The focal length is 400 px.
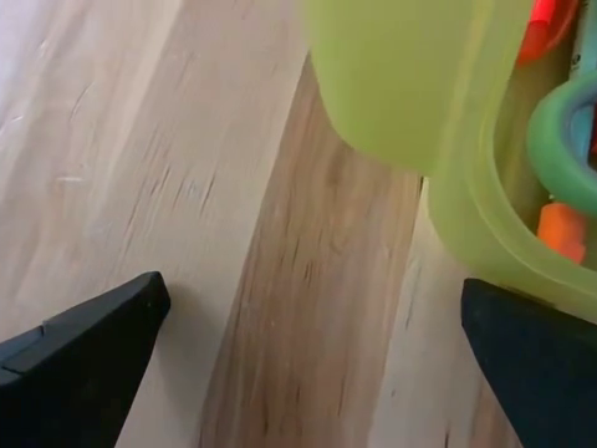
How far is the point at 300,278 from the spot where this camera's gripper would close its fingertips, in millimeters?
8

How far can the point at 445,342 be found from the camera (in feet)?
0.369

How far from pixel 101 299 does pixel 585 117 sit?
0.433 ft

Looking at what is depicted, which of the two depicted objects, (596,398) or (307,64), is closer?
(596,398)

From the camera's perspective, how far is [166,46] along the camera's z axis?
0.124 metres

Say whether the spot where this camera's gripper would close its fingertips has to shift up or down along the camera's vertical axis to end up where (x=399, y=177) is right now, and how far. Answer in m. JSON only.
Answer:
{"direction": "up", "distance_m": 0.034}

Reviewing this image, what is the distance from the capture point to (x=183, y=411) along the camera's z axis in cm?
10.3

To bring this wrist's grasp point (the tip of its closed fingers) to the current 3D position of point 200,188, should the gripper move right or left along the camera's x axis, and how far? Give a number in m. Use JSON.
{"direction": "left", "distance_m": 0.034}

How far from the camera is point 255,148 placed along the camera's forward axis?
12.0 centimetres

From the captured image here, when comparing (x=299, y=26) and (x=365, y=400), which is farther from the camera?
(x=299, y=26)

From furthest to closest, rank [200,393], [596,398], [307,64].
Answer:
[307,64], [200,393], [596,398]

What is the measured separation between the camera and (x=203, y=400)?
4.10 inches

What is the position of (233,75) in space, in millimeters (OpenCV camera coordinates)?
(-20, -46, 124)

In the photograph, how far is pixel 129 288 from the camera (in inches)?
3.66

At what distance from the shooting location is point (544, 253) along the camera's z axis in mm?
90

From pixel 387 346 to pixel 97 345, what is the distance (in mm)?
73

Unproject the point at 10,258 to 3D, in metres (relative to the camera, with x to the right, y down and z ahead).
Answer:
(-0.080, 0.009, 0.107)

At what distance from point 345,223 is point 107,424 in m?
0.076

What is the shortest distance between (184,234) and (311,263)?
0.037m

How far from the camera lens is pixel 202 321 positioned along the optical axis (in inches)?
4.26

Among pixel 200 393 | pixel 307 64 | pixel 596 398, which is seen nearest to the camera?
pixel 596 398

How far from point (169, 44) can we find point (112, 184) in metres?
0.048

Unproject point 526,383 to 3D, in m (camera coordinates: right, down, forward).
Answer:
(0.047, 0.033, 0.084)

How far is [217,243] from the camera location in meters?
0.113

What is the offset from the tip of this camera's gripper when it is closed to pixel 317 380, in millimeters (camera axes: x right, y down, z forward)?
(-1, 22, -2)

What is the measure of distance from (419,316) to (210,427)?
0.209ft
